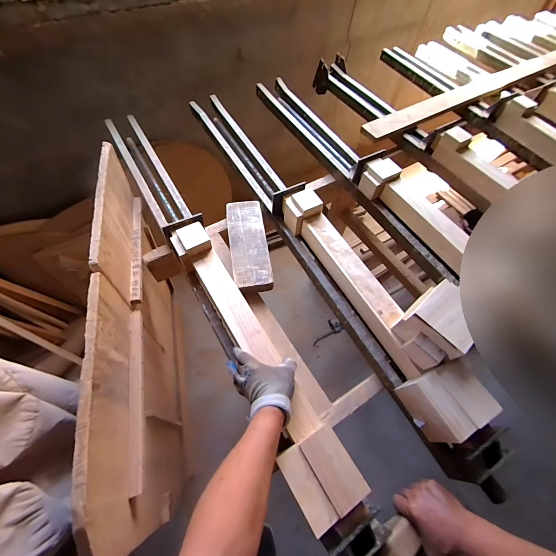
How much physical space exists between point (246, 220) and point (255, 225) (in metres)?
0.033

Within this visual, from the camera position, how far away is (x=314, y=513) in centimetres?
43.0

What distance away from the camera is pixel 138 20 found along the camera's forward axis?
93.7 cm

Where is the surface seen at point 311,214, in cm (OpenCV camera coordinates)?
(9.4, -17.7, 76.3)

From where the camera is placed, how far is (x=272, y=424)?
445 millimetres

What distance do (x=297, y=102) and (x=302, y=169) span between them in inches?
22.34

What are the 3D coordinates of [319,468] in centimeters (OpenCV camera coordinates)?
(6.9, 31.6, 45.5)

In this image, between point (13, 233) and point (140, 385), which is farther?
point (13, 233)

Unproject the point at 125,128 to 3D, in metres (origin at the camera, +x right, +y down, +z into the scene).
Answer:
(-0.606, -0.594, 1.094)

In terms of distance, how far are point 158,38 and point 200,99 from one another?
0.789 ft

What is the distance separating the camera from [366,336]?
2.212ft

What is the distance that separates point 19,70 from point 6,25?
11.4 cm

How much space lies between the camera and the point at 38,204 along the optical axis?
4.101ft

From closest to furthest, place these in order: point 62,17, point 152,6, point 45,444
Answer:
point 45,444 → point 62,17 → point 152,6

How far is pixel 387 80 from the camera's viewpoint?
1.678 m

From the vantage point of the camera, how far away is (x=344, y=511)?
0.428 meters

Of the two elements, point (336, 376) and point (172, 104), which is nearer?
point (172, 104)

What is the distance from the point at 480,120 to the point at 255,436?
4.309 feet

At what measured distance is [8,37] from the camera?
0.827 m

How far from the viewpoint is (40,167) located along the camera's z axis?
3.780 ft

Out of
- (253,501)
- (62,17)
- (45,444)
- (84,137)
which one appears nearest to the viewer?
(253,501)

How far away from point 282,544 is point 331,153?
1497 mm

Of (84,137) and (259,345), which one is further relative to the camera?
(84,137)
